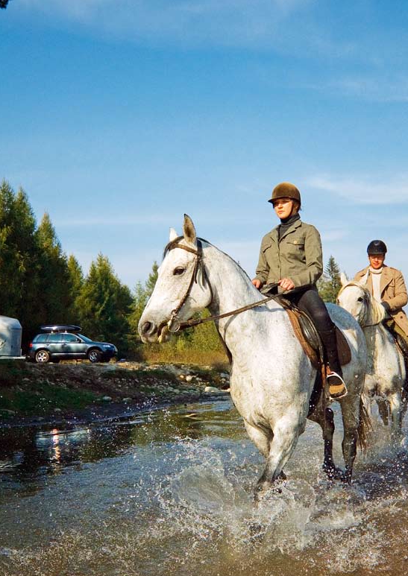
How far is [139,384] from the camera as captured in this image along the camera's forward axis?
2016cm

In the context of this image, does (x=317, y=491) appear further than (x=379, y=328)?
No

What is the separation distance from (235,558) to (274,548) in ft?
1.18

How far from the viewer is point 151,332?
15.2 ft

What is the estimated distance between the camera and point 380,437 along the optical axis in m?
8.24

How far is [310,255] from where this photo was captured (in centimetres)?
575

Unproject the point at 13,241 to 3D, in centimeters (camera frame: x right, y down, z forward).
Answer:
(-1256, -305, 3780)

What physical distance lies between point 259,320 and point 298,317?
0.53 metres

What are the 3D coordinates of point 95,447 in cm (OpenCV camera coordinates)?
(-180, 265, 950)

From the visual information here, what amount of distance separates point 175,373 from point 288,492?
20.6 meters

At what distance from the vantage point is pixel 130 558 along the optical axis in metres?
4.35

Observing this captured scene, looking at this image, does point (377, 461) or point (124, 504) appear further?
point (377, 461)

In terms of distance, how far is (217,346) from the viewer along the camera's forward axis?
4177 centimetres

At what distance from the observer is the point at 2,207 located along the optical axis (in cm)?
3831

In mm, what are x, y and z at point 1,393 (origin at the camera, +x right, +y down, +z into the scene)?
(-4951, 2596, 14016)

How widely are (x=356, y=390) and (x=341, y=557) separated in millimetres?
2766

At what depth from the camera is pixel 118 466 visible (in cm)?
790

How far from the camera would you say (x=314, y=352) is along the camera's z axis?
545 centimetres

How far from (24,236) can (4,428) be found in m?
28.3

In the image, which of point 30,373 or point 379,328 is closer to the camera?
point 379,328

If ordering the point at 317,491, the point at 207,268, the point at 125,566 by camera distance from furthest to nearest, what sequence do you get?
the point at 317,491, the point at 207,268, the point at 125,566

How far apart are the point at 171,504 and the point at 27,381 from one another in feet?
34.9

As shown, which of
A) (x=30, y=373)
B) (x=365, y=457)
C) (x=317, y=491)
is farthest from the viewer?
(x=30, y=373)
